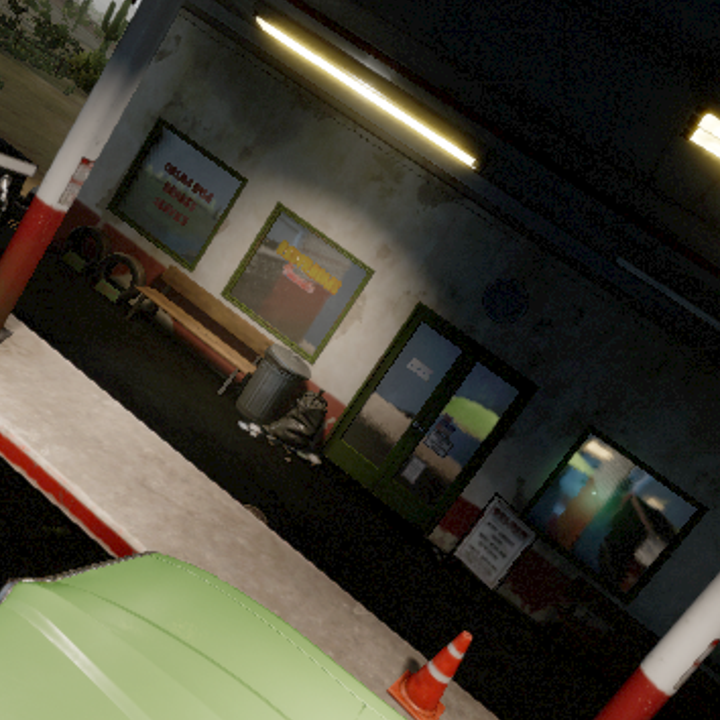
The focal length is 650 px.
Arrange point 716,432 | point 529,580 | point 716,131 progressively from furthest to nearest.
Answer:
1. point 529,580
2. point 716,432
3. point 716,131

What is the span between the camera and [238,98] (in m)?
9.49

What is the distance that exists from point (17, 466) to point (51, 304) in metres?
3.74

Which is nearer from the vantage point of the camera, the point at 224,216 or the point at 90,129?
the point at 90,129

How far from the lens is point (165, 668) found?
2.85 m

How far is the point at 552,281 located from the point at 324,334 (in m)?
3.18

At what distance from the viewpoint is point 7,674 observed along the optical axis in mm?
2501

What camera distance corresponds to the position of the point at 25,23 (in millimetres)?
55065

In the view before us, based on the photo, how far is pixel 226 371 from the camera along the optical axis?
9.60 metres

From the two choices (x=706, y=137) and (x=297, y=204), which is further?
(x=297, y=204)

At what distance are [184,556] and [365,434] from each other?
4.35 metres

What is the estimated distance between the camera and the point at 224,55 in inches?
376

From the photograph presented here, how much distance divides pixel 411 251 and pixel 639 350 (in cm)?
320

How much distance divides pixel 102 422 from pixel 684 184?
5100 millimetres

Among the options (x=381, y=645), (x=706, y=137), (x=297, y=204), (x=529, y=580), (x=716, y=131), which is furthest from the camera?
(x=297, y=204)

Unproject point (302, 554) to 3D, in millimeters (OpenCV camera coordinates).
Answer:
(-562, 1936, 6454)

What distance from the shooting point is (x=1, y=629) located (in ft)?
8.92

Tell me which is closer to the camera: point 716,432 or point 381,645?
point 381,645

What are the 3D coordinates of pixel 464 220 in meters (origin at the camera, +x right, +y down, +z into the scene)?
(1.39, -1.82, 8.54)

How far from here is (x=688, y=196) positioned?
398 cm

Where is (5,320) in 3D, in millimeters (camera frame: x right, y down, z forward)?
(-3278, -358, 6273)

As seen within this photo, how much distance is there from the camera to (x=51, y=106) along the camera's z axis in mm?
23638

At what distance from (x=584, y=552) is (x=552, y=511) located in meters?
0.65
